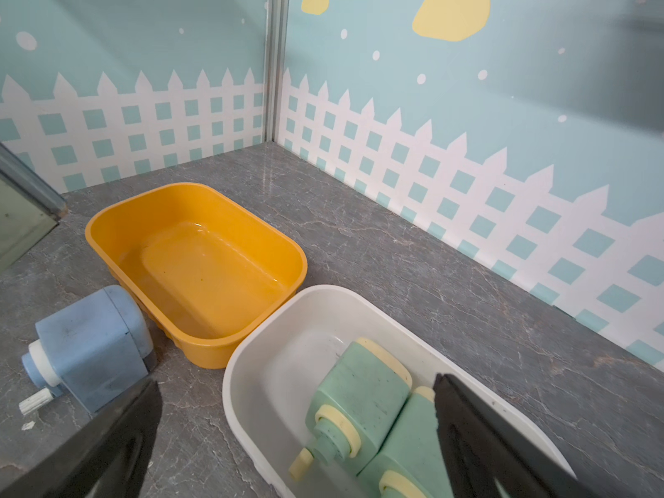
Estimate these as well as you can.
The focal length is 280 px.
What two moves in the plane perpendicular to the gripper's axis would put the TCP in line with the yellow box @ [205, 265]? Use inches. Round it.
left 5 / down 4
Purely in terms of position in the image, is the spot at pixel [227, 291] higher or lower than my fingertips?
higher
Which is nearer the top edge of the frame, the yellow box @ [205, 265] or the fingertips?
the yellow box @ [205, 265]
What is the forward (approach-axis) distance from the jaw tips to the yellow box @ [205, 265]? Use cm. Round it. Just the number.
26
